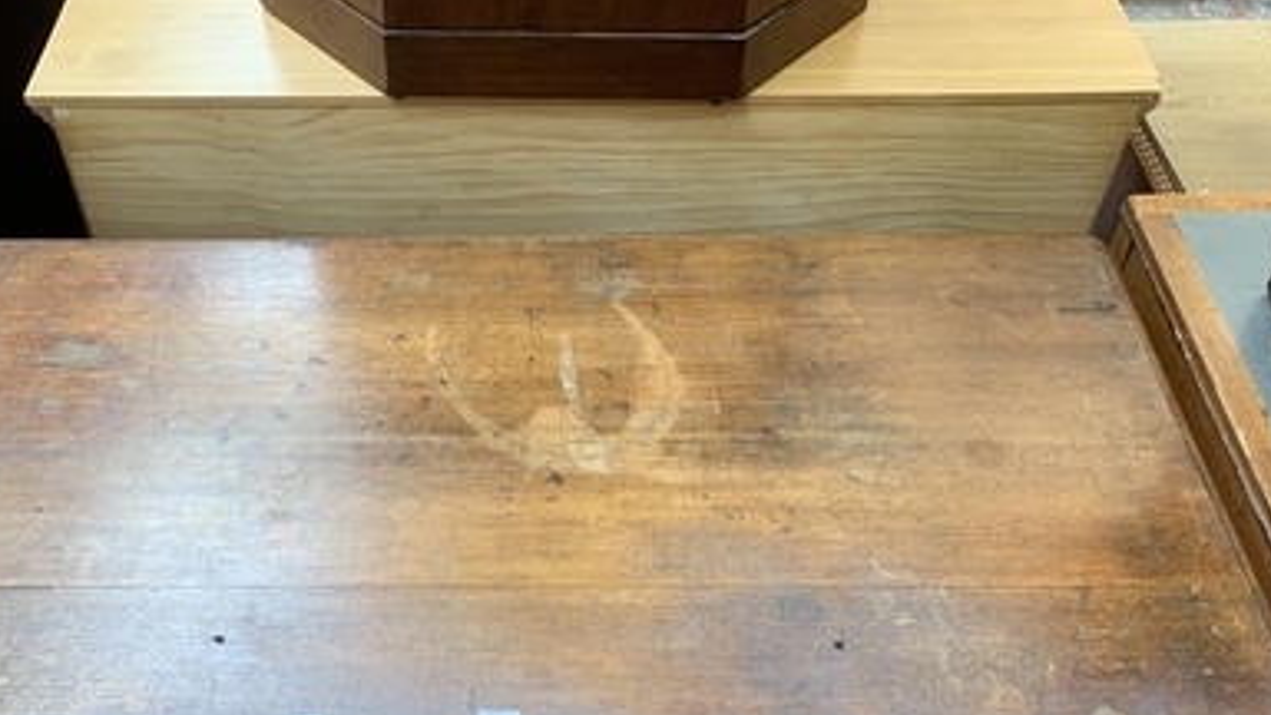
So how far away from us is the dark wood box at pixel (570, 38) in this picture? 152.7 centimetres
